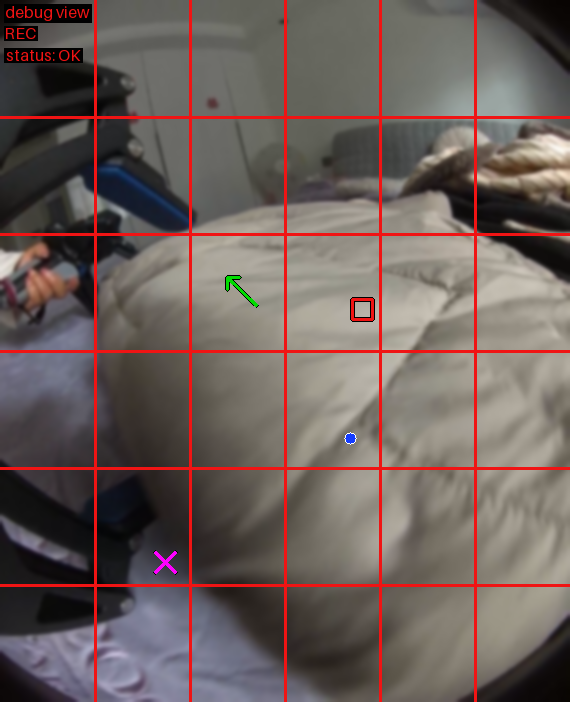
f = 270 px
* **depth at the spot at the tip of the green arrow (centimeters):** 9.5
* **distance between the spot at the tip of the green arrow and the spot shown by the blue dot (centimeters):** 7.2
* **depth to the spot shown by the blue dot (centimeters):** 4.1
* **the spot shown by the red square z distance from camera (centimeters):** 6.3
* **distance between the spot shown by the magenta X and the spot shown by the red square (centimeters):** 11.9
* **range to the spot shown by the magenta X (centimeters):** 7.7
